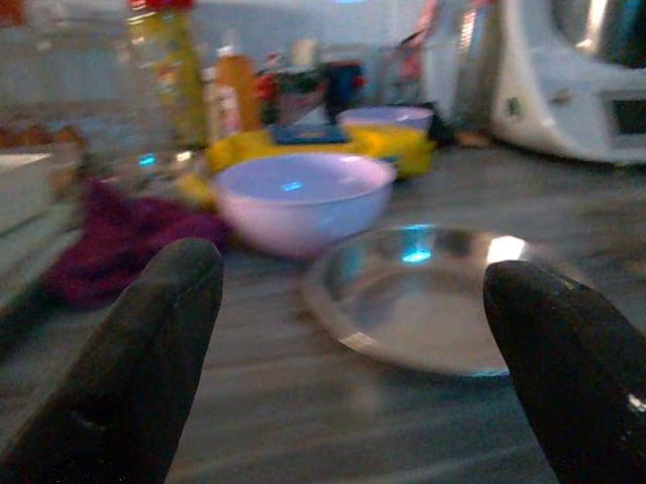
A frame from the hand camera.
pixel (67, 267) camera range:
28cm.
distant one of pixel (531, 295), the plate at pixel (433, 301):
The plate at pixel (433, 301).
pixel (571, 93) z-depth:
54cm.
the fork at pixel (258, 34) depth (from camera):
Not visible.
